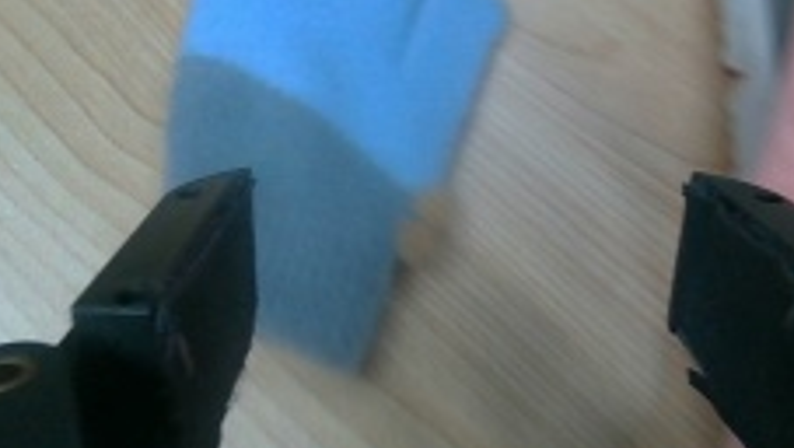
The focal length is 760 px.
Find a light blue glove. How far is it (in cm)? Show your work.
Position in the image: (344, 26)
Edge pixels: (182, 45), (456, 149)
Size in pixels = sqrt((456 - 182)^2 + (149 - 45)^2) = 293 px
True size ≈ 7.3 cm
Depth = focal length * true size / size in pixels = 760 * 7.3 / 293 = 18.9 cm
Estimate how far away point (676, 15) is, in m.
0.200
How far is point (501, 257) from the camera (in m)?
0.182
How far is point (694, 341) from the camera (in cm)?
9.6
